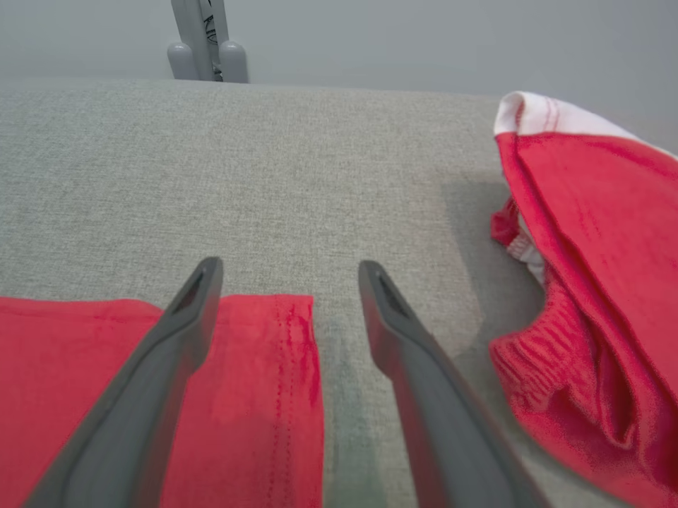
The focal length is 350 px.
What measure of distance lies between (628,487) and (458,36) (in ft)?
1.745

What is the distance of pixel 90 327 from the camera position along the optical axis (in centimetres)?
13.0

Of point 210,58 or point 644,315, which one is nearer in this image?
point 644,315

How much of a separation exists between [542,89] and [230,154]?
0.549 metres

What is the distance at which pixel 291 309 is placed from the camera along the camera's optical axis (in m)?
0.146

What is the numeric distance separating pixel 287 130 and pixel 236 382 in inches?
6.24

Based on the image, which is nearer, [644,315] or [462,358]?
[644,315]

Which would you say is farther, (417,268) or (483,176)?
(483,176)

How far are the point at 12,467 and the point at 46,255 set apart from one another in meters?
0.091

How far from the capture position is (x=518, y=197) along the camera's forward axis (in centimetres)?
14.2

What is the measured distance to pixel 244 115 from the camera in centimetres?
22.7

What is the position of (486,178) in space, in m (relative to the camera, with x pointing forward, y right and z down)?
(0.212, 0.085, -0.044)

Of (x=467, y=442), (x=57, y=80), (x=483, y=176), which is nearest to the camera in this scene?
(x=467, y=442)

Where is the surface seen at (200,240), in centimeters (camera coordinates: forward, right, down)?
(16.3, -6.8, -0.7)

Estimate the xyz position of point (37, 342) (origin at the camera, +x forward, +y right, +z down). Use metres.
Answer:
(0.124, -0.122, 0.036)

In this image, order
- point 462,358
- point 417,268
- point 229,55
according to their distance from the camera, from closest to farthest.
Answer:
point 462,358, point 417,268, point 229,55

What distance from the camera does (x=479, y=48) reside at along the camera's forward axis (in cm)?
50.3

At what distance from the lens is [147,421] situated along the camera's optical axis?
0.191 ft

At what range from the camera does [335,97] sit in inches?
9.94

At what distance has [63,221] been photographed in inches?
6.28

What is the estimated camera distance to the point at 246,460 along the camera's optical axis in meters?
0.115

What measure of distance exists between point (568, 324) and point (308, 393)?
89mm

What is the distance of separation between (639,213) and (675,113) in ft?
2.140
